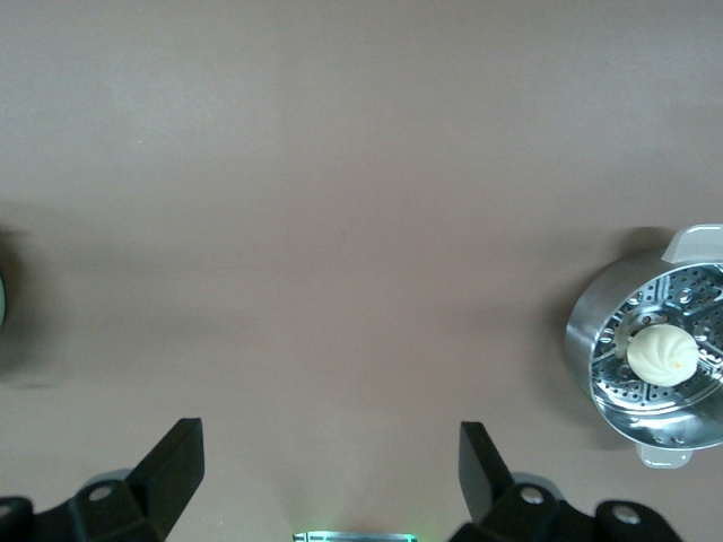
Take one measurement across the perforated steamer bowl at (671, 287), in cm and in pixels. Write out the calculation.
Real size ≈ 26.8 cm
Edges: (644, 254), (644, 462)
Size in the image = 462 - 254 = 208 px
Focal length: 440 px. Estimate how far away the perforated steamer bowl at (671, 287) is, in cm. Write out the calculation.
Depth = focal length * real size / size in the image = 440 * 26.8 / 208 = 56.7 cm
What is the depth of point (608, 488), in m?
0.65
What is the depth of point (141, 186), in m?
0.56
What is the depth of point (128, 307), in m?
0.60
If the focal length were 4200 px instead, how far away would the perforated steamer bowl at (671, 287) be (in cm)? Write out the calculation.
Depth = focal length * real size / size in the image = 4200 * 26.8 / 208 = 541.2 cm
